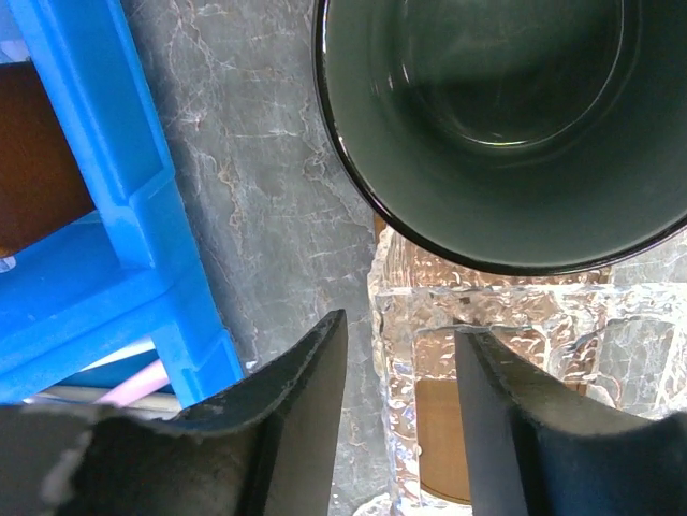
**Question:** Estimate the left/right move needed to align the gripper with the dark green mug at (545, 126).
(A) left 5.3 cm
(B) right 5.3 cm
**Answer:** B

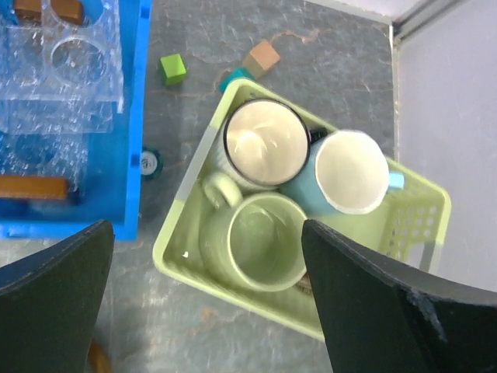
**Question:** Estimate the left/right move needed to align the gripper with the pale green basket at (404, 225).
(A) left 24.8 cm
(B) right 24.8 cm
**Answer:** B

